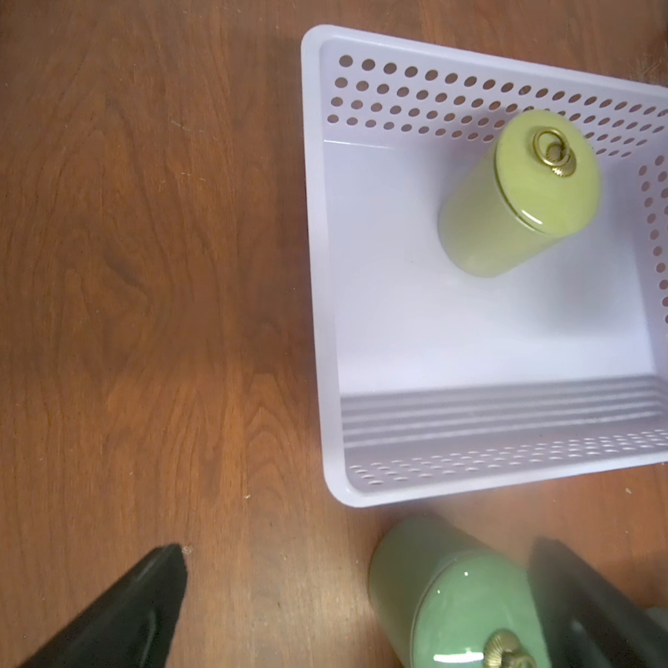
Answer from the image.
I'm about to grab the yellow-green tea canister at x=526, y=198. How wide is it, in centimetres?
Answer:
7.3 centimetres
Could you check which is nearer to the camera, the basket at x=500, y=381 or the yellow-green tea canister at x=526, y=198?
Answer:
The yellow-green tea canister
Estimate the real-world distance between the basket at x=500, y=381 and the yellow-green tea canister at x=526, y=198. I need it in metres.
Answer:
0.136 metres
